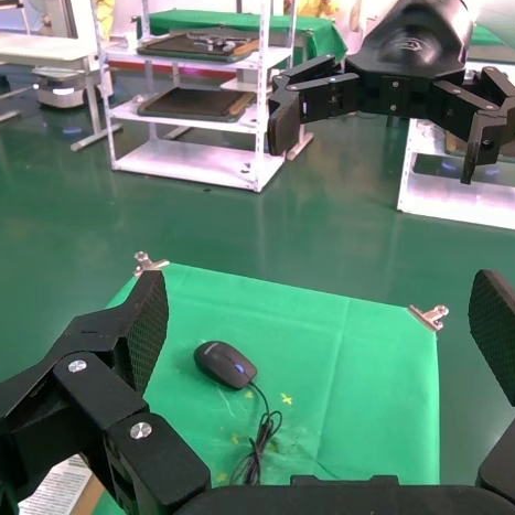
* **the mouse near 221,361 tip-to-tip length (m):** 0.10
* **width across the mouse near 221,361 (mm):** 56
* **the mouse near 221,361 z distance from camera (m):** 0.73
